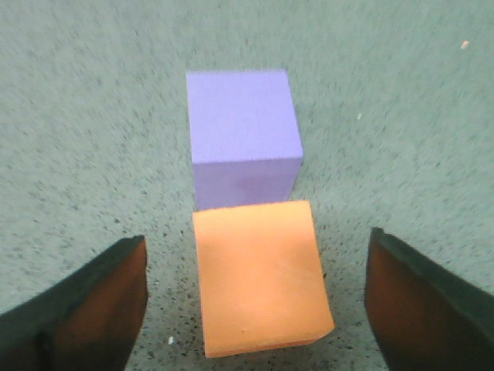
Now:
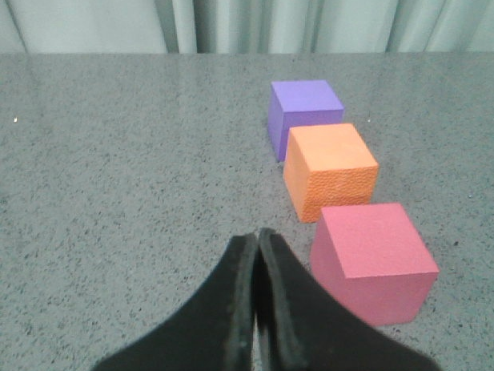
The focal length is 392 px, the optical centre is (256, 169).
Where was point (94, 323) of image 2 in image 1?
out of view
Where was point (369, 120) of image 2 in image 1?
[359, 118]
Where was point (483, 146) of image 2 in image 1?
out of view
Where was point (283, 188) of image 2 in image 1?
[194, 274]
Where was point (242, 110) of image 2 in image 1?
[159, 89]
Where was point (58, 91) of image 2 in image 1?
out of view
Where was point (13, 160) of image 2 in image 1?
out of view
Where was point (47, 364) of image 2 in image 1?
out of view
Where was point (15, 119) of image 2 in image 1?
out of view
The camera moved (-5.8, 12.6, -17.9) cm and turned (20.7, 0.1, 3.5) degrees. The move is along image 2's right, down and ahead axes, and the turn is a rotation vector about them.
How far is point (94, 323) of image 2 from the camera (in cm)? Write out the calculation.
Match in image 1: out of view, so can't triangulate
Estimated depth ~ 26.3 cm
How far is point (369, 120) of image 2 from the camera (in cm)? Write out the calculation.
Match in image 1: (359, 118)
Lens distortion: small
Corrected for the turn = (359, 118) rotated by (-20.7, -0.1, -3.5) degrees = (361, 255)
Parallax in y = 255 - 120 = 135 px
Pixels from centre = 255 - 169 = 86 px
Depth = (focal length * move down - pixels from centre * move ahead) / parallax = (392 * 12.6 - 86 * (-17.9)) / 135 = (4939.2 - (-1539.4)) / 135 = 6478.6 / 135 = 48.0 cm
